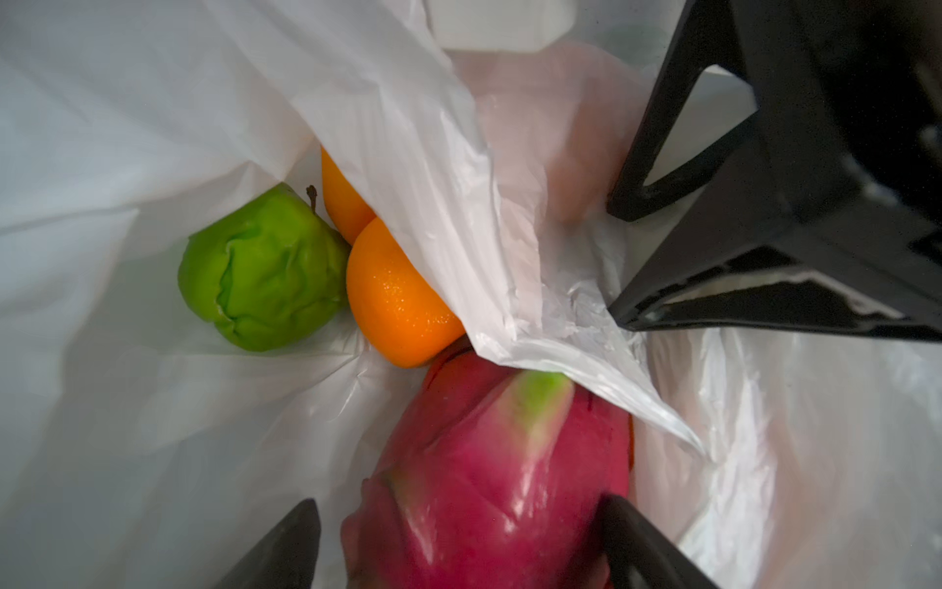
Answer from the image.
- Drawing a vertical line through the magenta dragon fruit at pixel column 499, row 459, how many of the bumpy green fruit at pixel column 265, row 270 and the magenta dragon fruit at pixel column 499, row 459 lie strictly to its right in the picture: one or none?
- none
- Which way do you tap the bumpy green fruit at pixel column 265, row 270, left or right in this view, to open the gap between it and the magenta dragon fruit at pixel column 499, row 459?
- left
